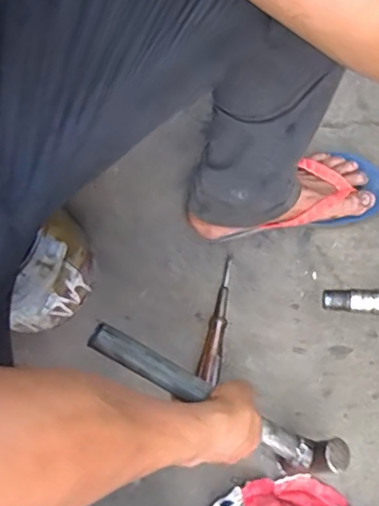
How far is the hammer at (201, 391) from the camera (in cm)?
59.5
